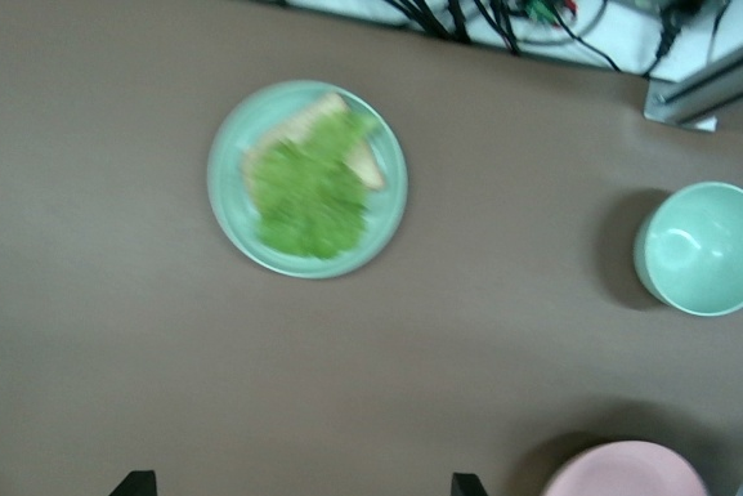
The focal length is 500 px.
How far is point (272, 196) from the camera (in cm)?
50.5
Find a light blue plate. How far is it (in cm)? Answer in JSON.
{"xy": [267, 108], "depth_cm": 51.8}
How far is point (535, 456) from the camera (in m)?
0.558
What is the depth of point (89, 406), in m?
0.543
